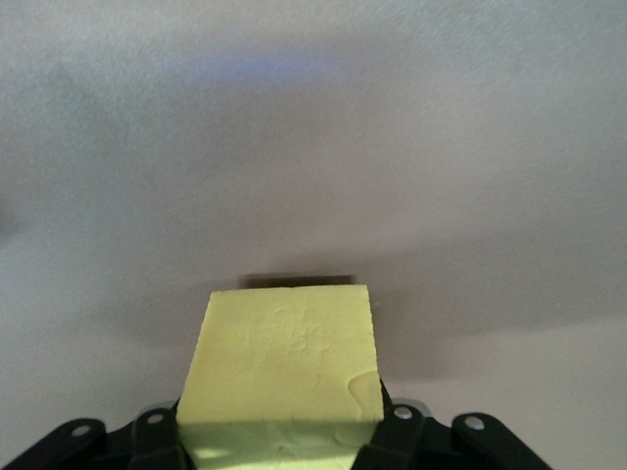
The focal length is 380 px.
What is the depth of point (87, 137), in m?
0.14
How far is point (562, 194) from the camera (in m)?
0.14
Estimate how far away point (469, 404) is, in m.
0.20
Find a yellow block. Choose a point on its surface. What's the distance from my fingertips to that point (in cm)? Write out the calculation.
Where the fingertips would meet: at (290, 374), depth ~ 16.4 cm
Yellow block: at (281, 392), depth ~ 11.5 cm
Ahead = object depth - fingertip depth = 11.5 - 16.4 = -4.9 cm
Right of the fingertips ~ 0.0 cm
Down from the fingertips ~ -1.2 cm
Straight-line distance = sqrt(ahead**2 + right**2 + down**2) = sqrt((-4.9)**2 + 0.0**2 + (-1.2)**2) = 5.0 cm
